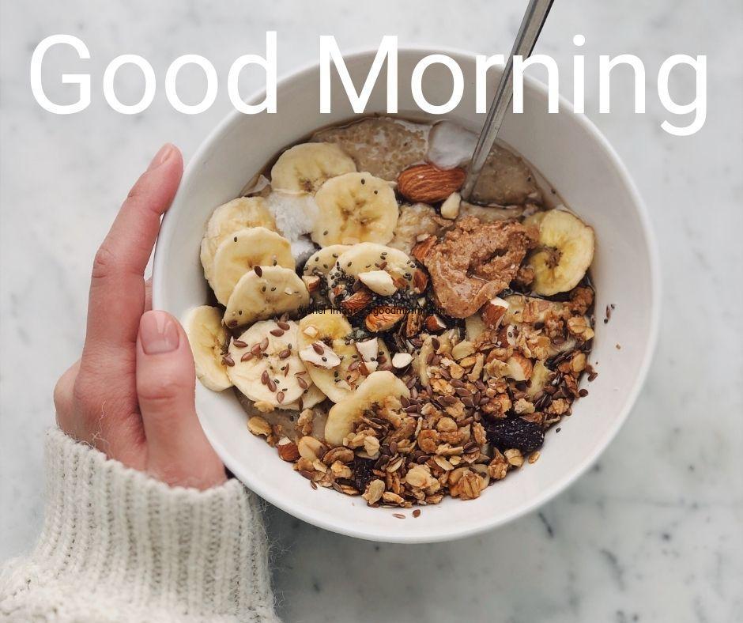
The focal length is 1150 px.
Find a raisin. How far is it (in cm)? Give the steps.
Position in the image: (515, 435)
Opposite edges: (485, 431), (544, 438)
Size in pixels = sqrt((544 - 485)^2 + (438 - 431)^2) = 59 px
Actual size ≈ 2.0 cm
Distance from the camera = focal length * actual size / size in pixels = 1150 * 2.0 / 59 = 39.0 cm
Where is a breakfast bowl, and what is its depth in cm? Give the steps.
Position in the image: (575, 188)
Opposite edges: (168, 212), (650, 354)
Size in pixels = sqrt((650 - 168)^2 + (354 - 212)^2) = 502 px
Actual size ≈ 16.7 cm
Distance from the camera = focal length * actual size / size in pixels = 1150 * 16.7 / 502 = 38.3 cm
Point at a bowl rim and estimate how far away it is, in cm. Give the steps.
Position in the image: (586, 459)
Opposite edges: (239, 111), (582, 471)
Size in pixels = sqrt((582 - 239)^2 + (471 - 111)^2) = 497 px
Actual size ≈ 16.0 cm
Distance from the camera = focal length * actual size / size in pixels = 1150 * 16.0 / 497 = 37.0 cm
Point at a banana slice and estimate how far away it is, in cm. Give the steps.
Position in the image: (333, 348)
Opposite edges: (312, 314), (352, 391)
Size in pixels = sqrt((352 - 312)^2 + (391 - 314)^2) = 87 px
Actual size ≈ 3.0 cm
Distance from the camera = focal length * actual size / size in pixels = 1150 * 3.0 / 87 = 39.7 cm
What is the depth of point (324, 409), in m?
0.40
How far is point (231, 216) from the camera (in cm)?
39.3
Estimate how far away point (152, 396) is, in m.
0.36
